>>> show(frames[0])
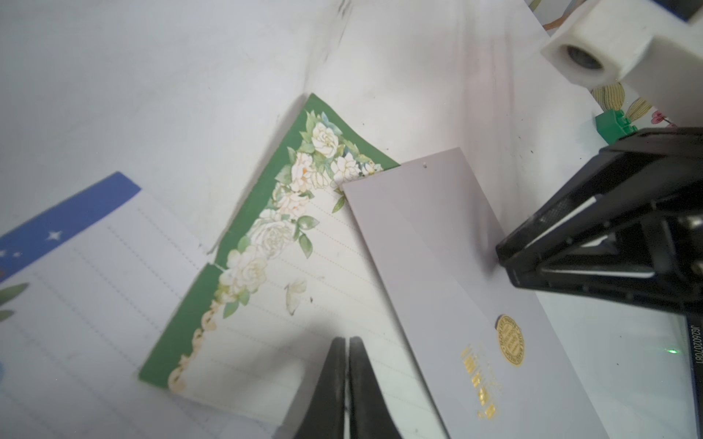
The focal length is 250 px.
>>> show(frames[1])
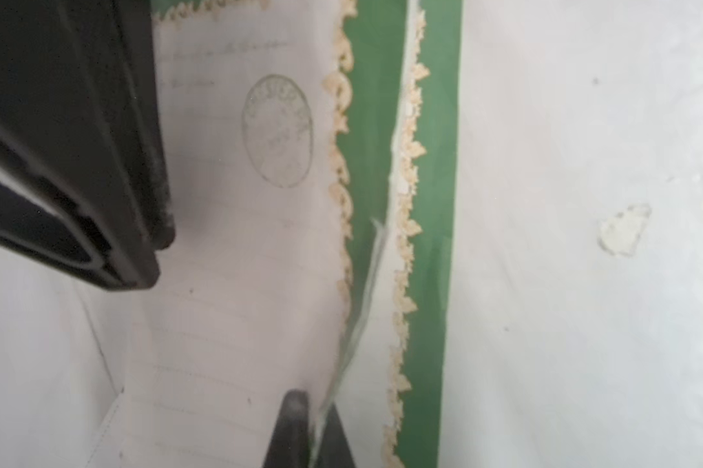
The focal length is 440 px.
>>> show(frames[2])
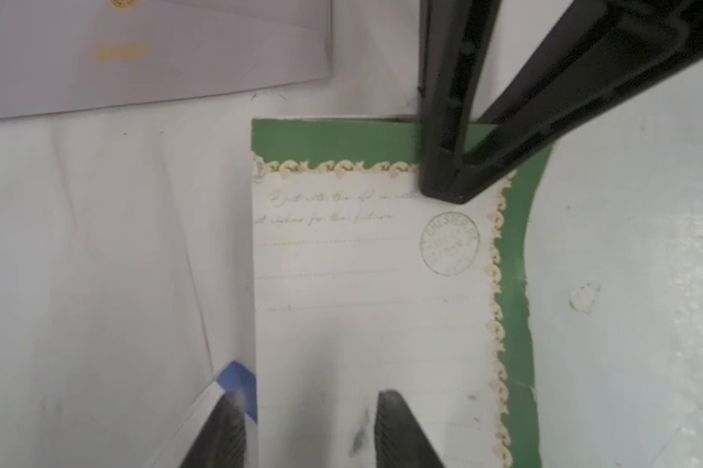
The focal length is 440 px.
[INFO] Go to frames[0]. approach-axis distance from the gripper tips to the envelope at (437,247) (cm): 5.3
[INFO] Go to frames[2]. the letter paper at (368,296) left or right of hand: right
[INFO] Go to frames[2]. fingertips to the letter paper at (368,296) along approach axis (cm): 3.8
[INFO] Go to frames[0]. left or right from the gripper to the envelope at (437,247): right
